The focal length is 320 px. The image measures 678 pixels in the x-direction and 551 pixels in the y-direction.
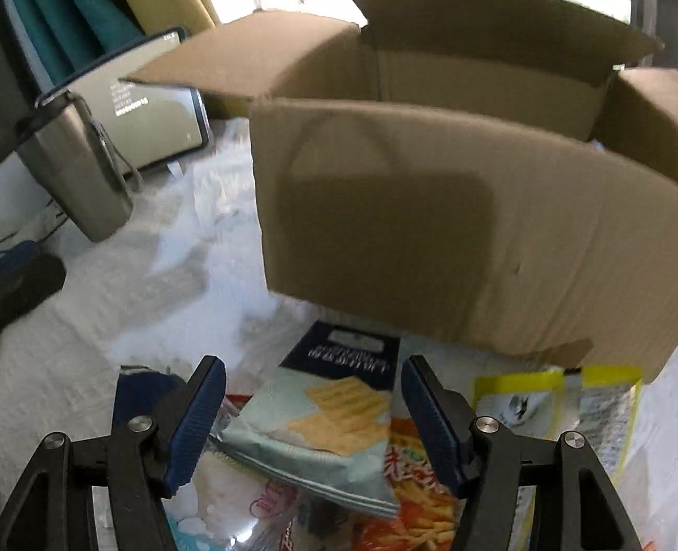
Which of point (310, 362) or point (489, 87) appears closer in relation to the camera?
point (310, 362)

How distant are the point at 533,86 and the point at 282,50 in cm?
25.5

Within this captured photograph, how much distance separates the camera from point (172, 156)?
32.7 cm

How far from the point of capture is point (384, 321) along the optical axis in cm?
17.0

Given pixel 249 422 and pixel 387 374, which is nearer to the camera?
pixel 249 422

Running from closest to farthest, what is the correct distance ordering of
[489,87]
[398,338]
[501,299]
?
[501,299] < [398,338] < [489,87]

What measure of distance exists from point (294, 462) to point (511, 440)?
6.7 cm

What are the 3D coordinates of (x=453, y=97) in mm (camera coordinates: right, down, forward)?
(125, -187, 288)

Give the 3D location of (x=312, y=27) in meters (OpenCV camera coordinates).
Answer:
(-0.018, -0.211, 0.214)

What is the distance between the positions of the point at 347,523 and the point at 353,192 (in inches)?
5.35

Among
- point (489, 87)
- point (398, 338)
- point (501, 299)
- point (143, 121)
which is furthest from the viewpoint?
point (143, 121)

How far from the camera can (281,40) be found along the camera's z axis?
18.4 cm

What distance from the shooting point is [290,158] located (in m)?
0.131

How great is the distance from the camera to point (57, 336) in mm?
211

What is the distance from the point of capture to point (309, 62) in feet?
0.576

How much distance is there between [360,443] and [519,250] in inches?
3.81

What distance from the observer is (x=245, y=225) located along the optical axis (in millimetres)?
265

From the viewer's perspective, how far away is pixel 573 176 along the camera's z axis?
0.093 meters

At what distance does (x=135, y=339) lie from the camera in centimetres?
20.8

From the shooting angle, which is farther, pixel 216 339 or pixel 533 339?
pixel 216 339

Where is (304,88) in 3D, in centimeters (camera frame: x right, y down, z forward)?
(-1.9, -11.3, 17.0)

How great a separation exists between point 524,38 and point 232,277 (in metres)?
0.332

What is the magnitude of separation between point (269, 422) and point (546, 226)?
130 mm
